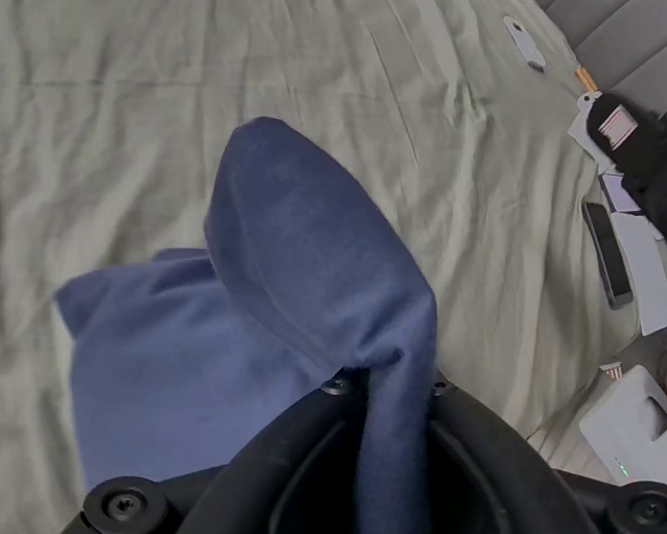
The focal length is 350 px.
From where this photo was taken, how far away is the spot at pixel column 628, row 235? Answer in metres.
0.450 m.

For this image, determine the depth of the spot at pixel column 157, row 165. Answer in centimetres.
23.8 cm.

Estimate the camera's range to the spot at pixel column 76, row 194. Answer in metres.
0.209 m.

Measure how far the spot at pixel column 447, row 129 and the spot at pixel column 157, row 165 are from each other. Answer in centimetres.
30.1 cm.

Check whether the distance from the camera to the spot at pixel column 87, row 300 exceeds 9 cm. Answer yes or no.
Yes.

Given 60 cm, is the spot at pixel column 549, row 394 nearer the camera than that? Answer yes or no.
Yes.

